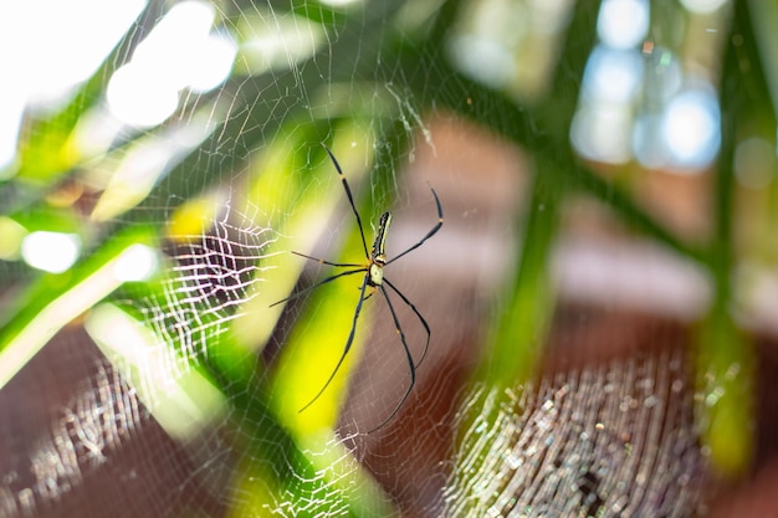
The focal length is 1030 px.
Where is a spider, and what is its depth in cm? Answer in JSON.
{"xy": [373, 286], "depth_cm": 50.5}
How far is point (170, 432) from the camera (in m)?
0.490
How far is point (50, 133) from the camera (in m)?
0.451
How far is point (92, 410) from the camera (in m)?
0.482
